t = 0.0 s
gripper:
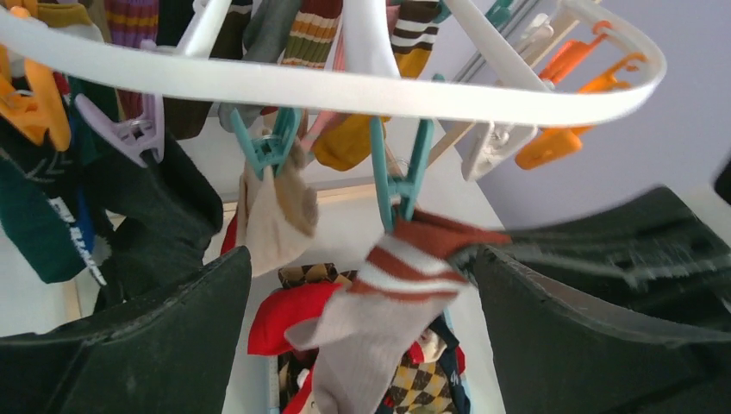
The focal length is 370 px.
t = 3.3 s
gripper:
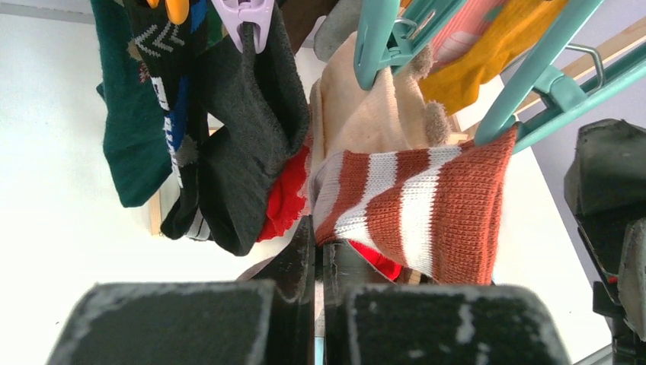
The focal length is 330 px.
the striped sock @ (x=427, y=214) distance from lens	10.3 centimetres.
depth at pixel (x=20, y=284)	36.7 centimetres.
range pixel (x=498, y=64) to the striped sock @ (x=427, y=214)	41.3 centimetres.
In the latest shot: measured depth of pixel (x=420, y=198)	10.2 centimetres.
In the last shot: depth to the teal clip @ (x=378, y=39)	10.9 centimetres.
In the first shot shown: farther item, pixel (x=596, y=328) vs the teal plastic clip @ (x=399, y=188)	The teal plastic clip @ (x=399, y=188).
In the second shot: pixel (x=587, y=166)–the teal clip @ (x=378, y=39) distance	13.5 centimetres.
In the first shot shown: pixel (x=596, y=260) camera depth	17.9 centimetres.
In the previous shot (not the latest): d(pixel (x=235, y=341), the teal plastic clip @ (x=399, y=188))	9.7 centimetres.
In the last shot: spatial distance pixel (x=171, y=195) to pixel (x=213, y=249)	9.7 centimetres.
